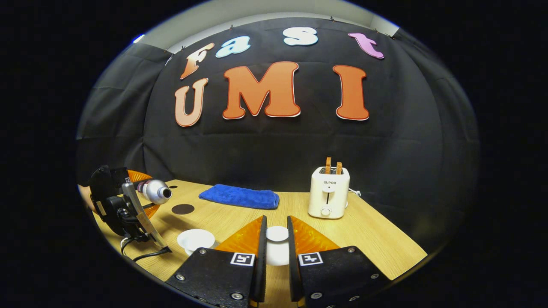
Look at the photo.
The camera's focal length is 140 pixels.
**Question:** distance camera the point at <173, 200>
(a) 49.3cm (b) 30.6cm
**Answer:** a

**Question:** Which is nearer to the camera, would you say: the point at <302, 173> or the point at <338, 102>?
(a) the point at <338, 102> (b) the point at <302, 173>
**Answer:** a

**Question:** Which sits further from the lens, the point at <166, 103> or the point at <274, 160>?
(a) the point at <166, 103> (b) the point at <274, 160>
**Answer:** a

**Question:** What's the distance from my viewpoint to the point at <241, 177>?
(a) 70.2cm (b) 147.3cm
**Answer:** a

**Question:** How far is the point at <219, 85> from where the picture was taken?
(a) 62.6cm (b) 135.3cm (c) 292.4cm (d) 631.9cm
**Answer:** a

